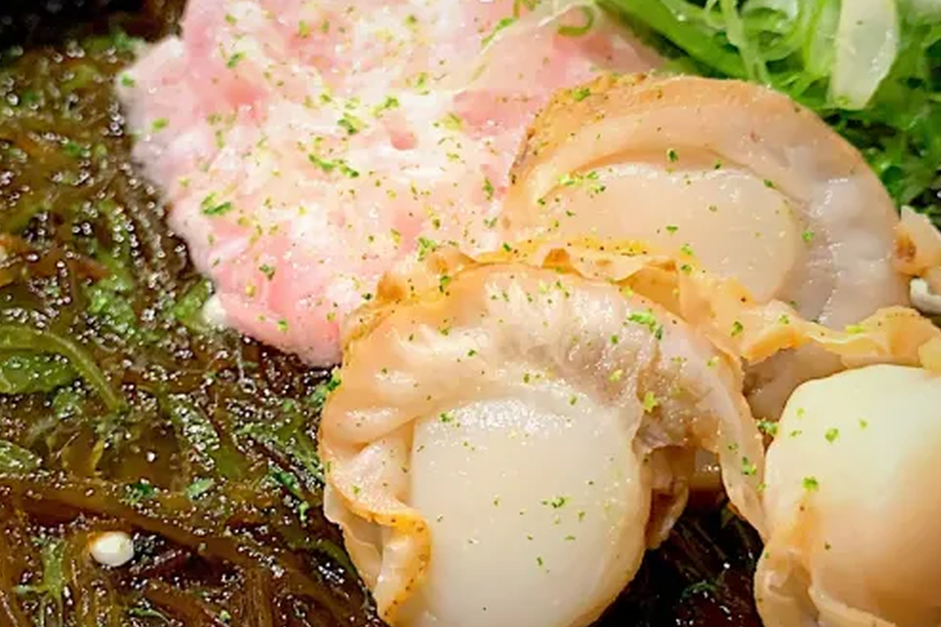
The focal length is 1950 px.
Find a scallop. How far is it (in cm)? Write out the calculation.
Position in the image: (519, 454)
Endpoints: (374, 591), (671, 313)
Span in pixels = √((671 − 374)² + (591 − 313)²) = 407 px
Actual span ≈ 4.0 cm
Distance = focal length × actual span ÷ span in pixels = 1950 × 4.0 ÷ 407 = 19.2 cm
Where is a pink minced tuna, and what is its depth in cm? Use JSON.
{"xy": [351, 113], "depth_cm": 24.6}
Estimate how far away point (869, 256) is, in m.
0.218
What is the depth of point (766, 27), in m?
0.244
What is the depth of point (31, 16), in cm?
28.1
